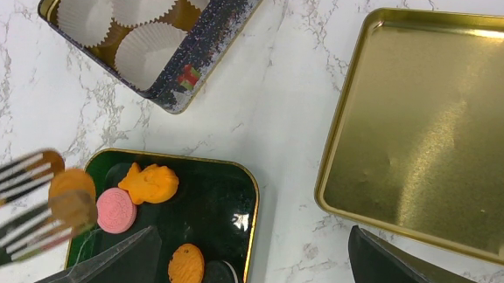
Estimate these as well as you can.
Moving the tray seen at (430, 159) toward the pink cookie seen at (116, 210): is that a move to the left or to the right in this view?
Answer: left
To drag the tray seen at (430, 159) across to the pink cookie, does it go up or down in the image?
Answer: down
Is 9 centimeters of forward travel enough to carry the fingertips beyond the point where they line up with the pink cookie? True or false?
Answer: False.
